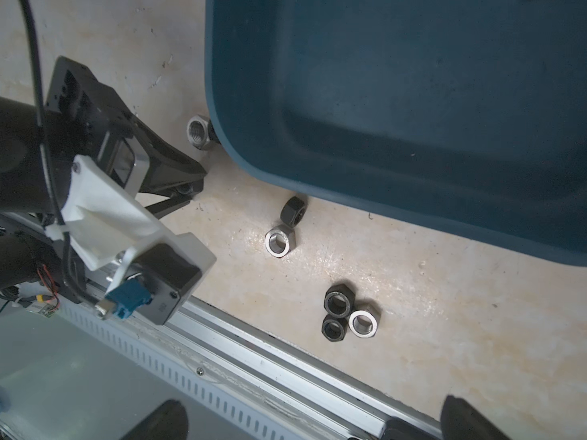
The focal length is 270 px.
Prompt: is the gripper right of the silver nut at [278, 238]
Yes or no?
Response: yes

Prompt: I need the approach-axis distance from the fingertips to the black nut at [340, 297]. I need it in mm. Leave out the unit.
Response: 131

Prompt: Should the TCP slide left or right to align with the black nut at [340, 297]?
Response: right

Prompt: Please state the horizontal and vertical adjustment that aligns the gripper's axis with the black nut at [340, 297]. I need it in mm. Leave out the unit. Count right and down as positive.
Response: [20, 52]

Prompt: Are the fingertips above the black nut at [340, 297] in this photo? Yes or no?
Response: no

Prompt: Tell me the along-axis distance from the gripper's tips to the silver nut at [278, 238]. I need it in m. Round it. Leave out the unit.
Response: 0.16

